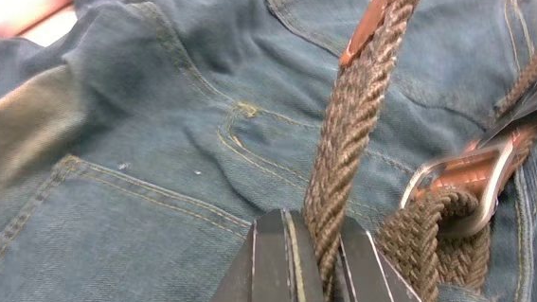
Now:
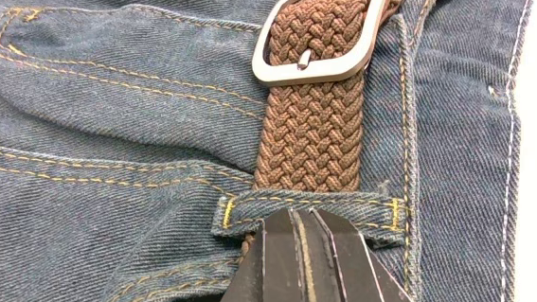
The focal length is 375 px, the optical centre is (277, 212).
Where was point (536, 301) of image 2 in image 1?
out of view
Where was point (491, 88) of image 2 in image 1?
out of view
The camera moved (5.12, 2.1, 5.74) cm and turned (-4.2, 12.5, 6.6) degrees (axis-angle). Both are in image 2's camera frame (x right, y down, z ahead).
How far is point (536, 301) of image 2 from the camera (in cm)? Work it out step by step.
Same point in image 1: out of view, so can't triangulate
Depth by eye ≈ 8.4 cm
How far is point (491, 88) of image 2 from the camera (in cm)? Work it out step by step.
Same point in image 1: out of view, so can't triangulate
Depth by eye ≈ 11.6 cm
